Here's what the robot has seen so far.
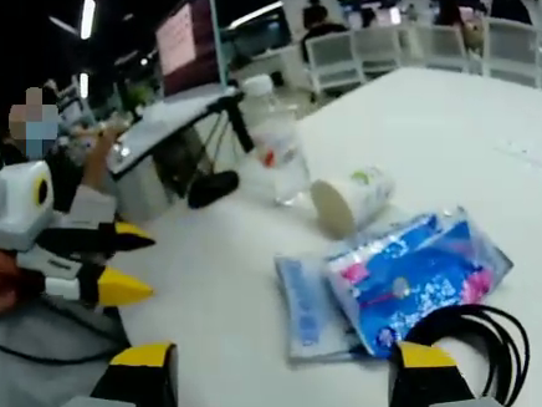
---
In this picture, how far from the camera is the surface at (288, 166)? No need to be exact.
33 cm.
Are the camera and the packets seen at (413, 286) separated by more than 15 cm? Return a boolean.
True
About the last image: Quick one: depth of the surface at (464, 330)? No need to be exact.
15 cm.
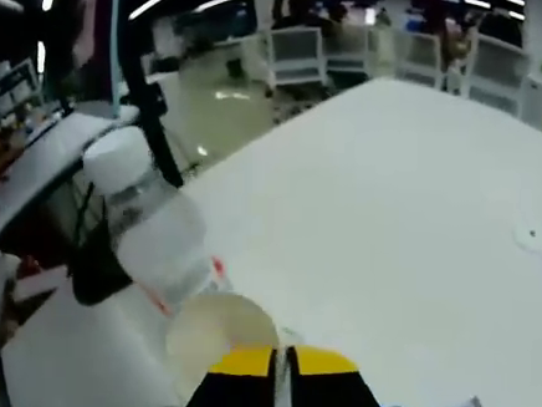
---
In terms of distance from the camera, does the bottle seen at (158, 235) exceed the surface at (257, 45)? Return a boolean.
False
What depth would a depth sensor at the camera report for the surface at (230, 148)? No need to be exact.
215 cm.
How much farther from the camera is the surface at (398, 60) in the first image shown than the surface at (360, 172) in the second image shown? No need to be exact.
202 cm.
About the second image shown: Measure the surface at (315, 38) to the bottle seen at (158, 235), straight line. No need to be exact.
224 cm.
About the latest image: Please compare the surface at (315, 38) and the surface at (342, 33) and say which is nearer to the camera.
The surface at (315, 38).
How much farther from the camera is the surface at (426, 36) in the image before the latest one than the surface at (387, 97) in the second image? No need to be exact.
108 cm.
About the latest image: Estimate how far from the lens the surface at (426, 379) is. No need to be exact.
14 cm.
